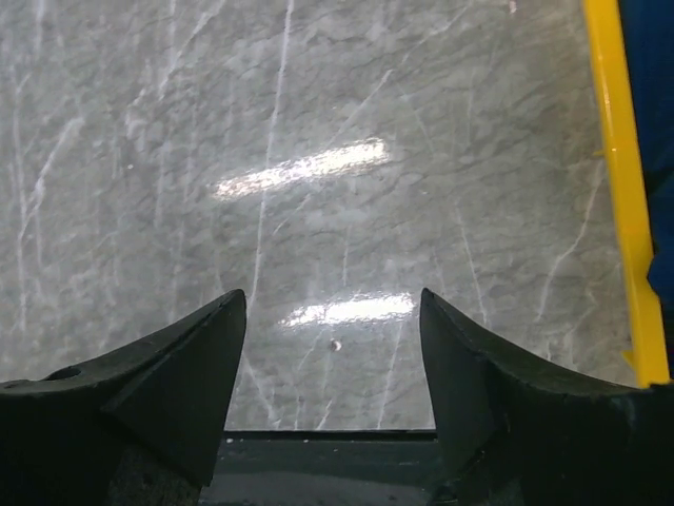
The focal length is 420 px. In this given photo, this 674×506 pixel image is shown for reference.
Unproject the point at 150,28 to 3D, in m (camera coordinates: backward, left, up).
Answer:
(-0.343, 0.164, 0.186)

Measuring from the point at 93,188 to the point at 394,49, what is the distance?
30.4 centimetres

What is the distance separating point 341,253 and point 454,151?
0.361 feet

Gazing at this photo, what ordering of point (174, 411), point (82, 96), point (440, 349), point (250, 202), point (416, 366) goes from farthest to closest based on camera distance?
point (82, 96), point (250, 202), point (416, 366), point (440, 349), point (174, 411)

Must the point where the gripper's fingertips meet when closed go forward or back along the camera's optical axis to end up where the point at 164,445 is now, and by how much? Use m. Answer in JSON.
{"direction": "back", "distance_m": 0.064}

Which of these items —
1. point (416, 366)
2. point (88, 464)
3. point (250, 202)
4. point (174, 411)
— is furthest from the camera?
point (250, 202)

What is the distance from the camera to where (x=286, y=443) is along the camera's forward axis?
0.359m

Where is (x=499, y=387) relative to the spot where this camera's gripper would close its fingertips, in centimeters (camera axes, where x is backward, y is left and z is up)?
(7.8, -3.2, -0.5)

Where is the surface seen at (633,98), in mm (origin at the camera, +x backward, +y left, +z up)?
(-203, -143, 76)

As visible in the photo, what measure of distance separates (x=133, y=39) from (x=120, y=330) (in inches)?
10.56

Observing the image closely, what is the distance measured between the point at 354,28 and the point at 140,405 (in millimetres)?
286

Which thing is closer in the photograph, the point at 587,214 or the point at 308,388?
the point at 587,214

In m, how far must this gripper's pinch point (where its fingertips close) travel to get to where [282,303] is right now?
0.198

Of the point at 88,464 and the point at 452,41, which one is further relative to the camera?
the point at 452,41

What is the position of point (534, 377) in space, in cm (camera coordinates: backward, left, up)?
(-7.4, -3.4, -2.3)

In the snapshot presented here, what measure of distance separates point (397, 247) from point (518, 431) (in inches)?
9.49

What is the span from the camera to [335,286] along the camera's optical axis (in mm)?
323

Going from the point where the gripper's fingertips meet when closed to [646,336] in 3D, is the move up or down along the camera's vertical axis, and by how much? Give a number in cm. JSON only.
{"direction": "down", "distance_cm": 2.4}

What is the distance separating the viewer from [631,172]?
0.642 ft

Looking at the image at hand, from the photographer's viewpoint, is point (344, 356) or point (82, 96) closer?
point (344, 356)

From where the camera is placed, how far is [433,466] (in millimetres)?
318

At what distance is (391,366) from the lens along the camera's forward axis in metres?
0.318

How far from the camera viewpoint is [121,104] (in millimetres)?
364

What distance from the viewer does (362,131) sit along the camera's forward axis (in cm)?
29.8

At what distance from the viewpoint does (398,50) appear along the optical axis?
28.2 cm

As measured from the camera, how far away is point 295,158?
318 mm

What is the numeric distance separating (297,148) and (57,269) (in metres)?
0.297
